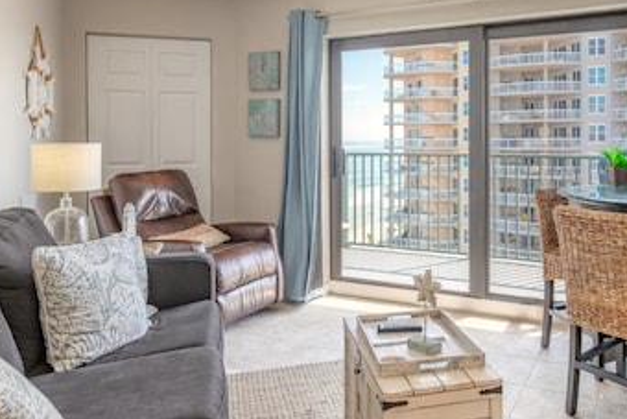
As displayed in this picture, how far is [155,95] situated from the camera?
466 centimetres

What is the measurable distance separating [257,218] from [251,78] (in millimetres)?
1174

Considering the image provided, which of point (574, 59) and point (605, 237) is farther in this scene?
point (574, 59)

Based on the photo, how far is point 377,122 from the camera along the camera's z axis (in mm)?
4248

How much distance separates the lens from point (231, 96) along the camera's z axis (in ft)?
15.7

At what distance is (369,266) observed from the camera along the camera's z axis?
4.53 metres

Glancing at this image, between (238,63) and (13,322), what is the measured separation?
124 inches

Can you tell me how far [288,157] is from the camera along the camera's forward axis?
14.3 feet

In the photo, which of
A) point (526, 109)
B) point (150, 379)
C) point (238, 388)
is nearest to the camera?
point (150, 379)

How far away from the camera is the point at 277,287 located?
3943 millimetres

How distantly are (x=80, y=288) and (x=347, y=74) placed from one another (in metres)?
2.77

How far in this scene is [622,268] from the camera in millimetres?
2047

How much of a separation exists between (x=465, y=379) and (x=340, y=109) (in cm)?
296

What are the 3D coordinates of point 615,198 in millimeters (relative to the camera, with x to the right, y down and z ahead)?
(1395, -45, 2396)

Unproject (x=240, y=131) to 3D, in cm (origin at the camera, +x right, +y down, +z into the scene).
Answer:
(-60, -68, 480)

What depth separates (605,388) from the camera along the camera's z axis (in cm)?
263

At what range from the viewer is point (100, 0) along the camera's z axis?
14.7 feet

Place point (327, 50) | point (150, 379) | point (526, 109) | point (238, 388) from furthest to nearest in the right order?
point (327, 50), point (526, 109), point (238, 388), point (150, 379)

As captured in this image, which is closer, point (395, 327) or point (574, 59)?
point (395, 327)

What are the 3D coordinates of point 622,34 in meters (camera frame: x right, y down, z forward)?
(1.94, -1.09, 3.13)

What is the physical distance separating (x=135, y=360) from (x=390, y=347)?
0.85 metres

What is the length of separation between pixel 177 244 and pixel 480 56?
90.7 inches

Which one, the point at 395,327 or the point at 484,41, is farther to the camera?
the point at 484,41
